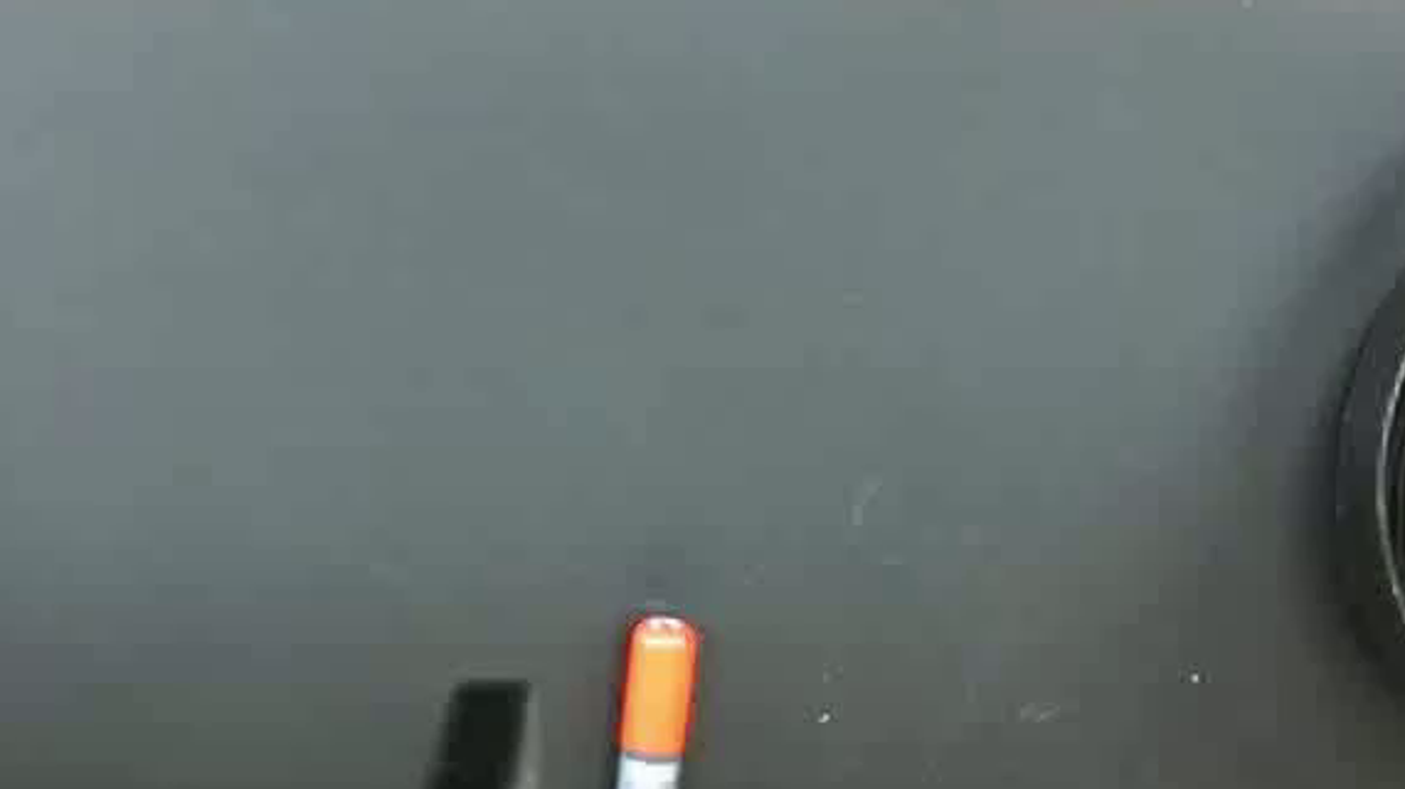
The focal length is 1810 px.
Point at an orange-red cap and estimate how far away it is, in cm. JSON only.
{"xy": [656, 696], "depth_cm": 51.7}
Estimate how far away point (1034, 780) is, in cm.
56.8
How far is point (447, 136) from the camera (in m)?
0.475
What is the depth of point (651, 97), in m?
0.484
